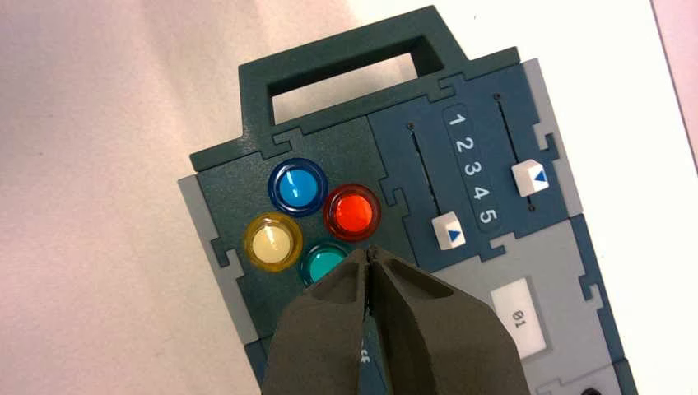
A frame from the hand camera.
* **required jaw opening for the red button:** 1.3 in.
